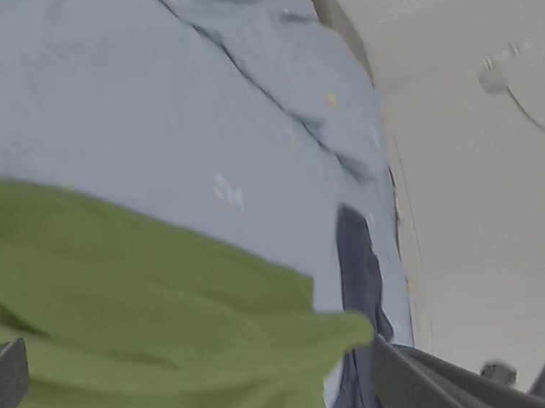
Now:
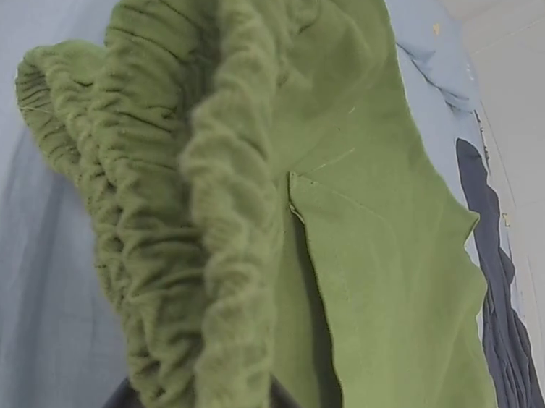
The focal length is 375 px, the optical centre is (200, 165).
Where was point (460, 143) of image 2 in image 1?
[345, 211]
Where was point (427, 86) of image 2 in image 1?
[319, 152]
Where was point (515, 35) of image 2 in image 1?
[442, 102]
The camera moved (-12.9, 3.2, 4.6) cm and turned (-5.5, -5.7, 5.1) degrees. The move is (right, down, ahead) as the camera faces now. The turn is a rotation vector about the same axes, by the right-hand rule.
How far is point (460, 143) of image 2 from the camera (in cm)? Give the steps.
Same point in image 1: (345, 211)
Lens distortion: too large to triangulate
Depth by eye: about 58.0 cm
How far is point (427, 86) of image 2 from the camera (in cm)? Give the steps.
Same point in image 1: (319, 152)
Lens distortion: too large to triangulate
Depth by eye: about 61.2 cm
